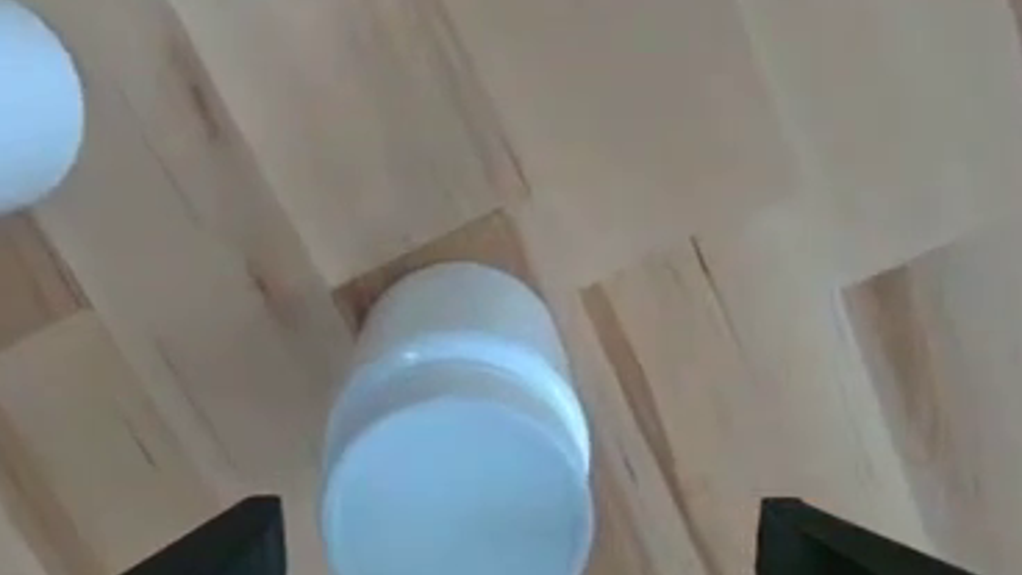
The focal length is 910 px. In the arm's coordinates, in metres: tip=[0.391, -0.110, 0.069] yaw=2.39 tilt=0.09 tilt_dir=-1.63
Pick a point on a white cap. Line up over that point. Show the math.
White cap: at (456, 515)
Spot straight below the gripper: (529, 508)
Gap right in the picture: about -0.009 m
Gap up in the picture: about 0.000 m
Picture right, in the arm's axes = (cos(yaw), sin(yaw)) = (cos(2.39), sin(2.39)) = (-0.731, 0.683)
Picture up, in the arm's axes = (-sin(yaw), cos(yaw)) = (-0.683, -0.731)
Move = gap right * picture right + gap up * picture up = -0.009 * (-0.731, 0.683) + 0.000 * (-0.683, -0.731) = (0.007, -0.006) m
Goal = tip + move = (0.391, -0.110) + (0.007, -0.006) = (0.398, -0.116) m
Distance to move = sqrt(0.007^2 + (-0.006)^2) = 0.009 m
Lined up to begin with (within 0.02 m)? 0.009 < 0.02, so yes
